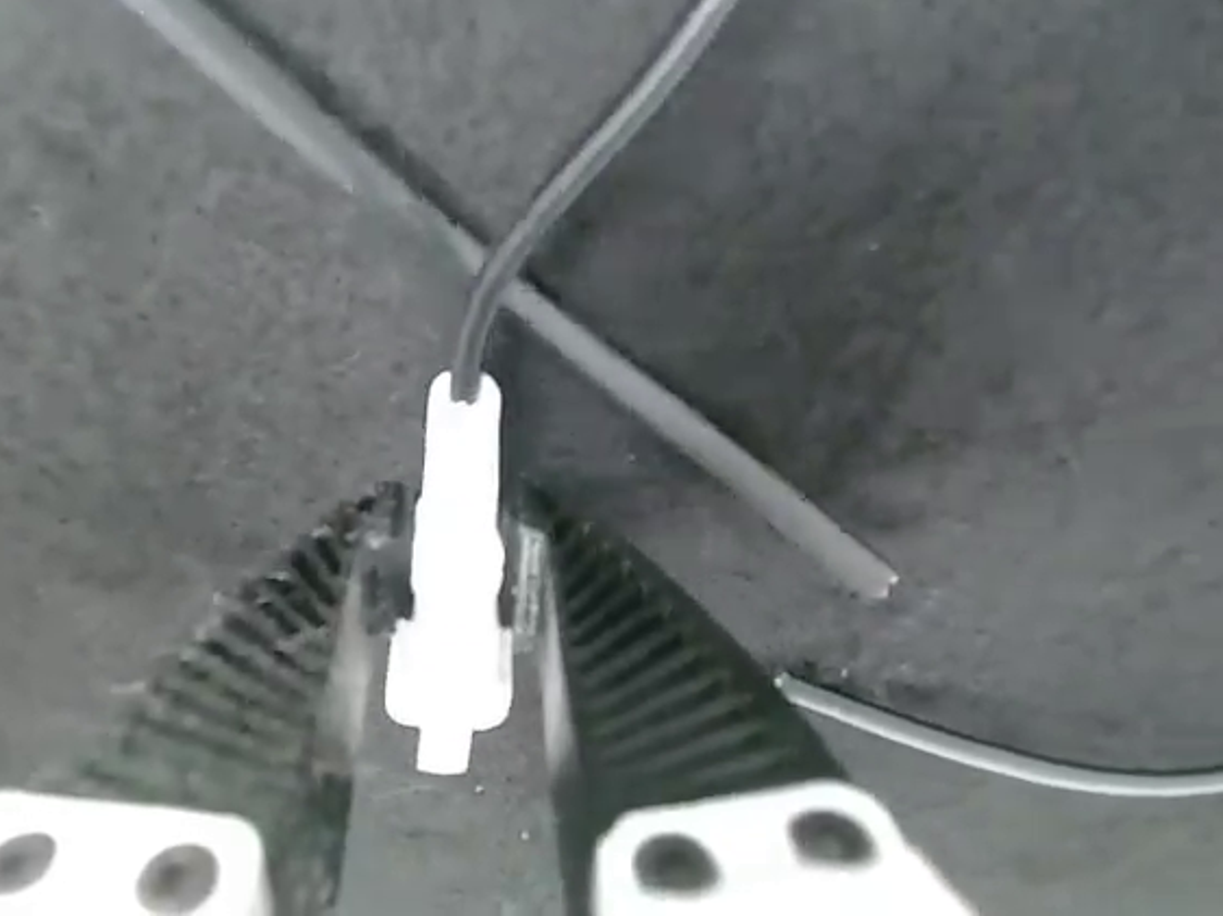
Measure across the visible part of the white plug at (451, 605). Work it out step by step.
Real size ≈ 4.8 cm
Edge pixels: (446, 774), (458, 402)
Size in pixels = √((458 - 446)² + (774 - 402)²) = 372 px
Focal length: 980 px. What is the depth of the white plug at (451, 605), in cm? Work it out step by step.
Depth = focal length · real size / size in pixels = 980 · 4.8 / 372 = 12.6 cm
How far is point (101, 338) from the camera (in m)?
0.124
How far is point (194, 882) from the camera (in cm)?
7.5
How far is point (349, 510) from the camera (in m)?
0.122
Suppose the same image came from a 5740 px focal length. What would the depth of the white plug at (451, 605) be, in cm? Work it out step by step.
Depth = focal length · real size / size in pixels = 5740 · 4.8 / 372 = 74.1 cm
